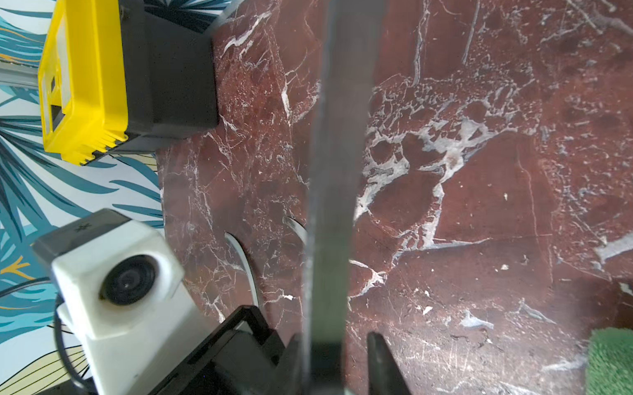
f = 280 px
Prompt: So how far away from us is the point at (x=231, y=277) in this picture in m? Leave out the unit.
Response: 0.485

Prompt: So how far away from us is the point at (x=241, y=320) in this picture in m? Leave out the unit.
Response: 0.175

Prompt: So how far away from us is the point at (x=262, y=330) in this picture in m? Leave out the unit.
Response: 0.177

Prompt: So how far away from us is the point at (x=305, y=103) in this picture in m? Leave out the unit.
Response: 0.337

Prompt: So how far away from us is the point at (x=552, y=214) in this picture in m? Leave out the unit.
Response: 0.184

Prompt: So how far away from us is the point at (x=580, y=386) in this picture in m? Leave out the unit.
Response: 0.182

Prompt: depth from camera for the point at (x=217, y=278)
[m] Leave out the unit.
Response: 0.517

